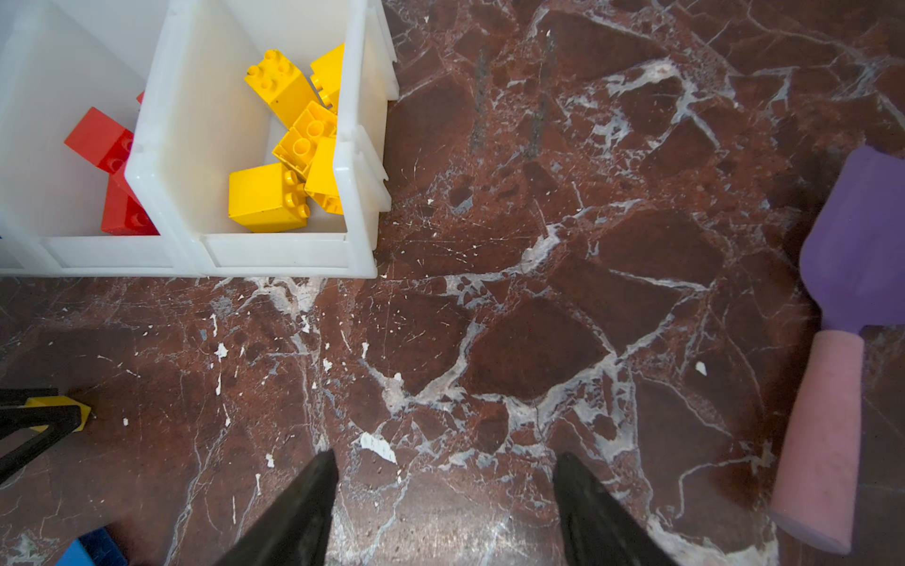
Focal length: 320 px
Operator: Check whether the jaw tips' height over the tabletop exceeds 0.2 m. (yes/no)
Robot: no
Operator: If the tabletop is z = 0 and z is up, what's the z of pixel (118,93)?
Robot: It's 0.03 m up.
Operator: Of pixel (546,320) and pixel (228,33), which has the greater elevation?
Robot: Pixel (228,33) is higher.
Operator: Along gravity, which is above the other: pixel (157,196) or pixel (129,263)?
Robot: It's pixel (157,196).
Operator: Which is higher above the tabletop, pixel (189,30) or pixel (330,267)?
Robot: Pixel (189,30) is higher.
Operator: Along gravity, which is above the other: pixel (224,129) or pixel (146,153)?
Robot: It's pixel (146,153).
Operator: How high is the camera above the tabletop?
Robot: The camera is at 0.21 m.
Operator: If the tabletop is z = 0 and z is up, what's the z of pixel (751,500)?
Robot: It's 0.00 m up.
